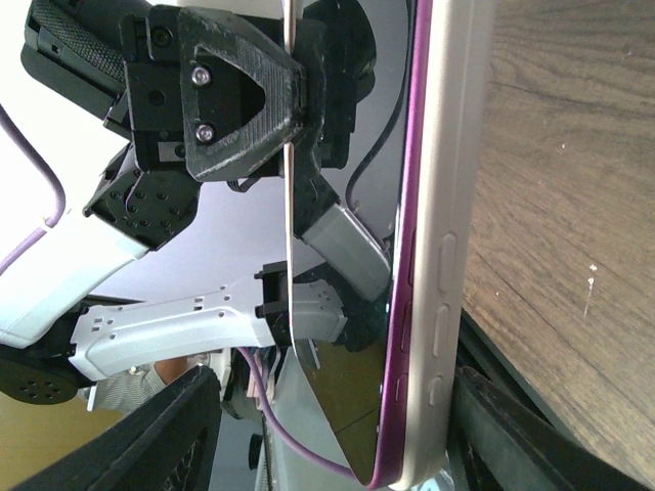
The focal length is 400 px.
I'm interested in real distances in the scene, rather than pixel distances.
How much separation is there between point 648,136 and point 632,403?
151 mm

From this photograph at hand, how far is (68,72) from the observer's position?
0.22m

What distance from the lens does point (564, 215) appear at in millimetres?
273

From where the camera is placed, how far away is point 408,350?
8.2cm

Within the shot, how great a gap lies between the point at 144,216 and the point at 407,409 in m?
0.25

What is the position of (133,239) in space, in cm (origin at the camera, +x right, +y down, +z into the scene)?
(-14.1, -0.4, 29.2)

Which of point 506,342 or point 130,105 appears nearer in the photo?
point 130,105

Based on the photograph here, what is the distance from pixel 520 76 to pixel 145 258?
616 millimetres

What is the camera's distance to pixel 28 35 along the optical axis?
0.20 m

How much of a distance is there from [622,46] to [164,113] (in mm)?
283

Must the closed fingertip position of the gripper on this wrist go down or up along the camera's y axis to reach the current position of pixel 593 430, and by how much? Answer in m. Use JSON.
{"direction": "down", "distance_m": 0.073}

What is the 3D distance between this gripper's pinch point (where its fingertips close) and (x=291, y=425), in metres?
0.68

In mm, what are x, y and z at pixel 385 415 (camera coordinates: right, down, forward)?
(13, 36, 85)

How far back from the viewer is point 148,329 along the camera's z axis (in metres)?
0.39

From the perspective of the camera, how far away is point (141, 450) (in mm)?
62

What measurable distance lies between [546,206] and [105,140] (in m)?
0.53

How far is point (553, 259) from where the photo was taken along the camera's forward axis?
0.28 metres

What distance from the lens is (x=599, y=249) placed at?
0.25 m

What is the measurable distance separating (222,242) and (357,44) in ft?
2.10

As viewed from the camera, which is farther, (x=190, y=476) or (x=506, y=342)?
(x=506, y=342)

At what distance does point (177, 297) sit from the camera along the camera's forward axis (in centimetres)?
74.3

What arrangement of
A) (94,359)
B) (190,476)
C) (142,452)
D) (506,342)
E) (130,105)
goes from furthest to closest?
(94,359) → (506,342) → (130,105) → (190,476) → (142,452)

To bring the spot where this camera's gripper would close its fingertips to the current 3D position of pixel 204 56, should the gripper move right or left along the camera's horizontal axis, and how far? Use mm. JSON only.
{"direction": "left", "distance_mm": 47}

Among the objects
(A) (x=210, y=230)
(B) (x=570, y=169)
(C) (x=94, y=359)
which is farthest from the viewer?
(A) (x=210, y=230)

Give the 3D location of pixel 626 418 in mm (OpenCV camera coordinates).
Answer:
(164, 94, 215)

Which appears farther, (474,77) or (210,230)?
(210,230)

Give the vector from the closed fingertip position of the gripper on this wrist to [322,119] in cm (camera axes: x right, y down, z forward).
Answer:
(-0.2, -7.0, 1.8)
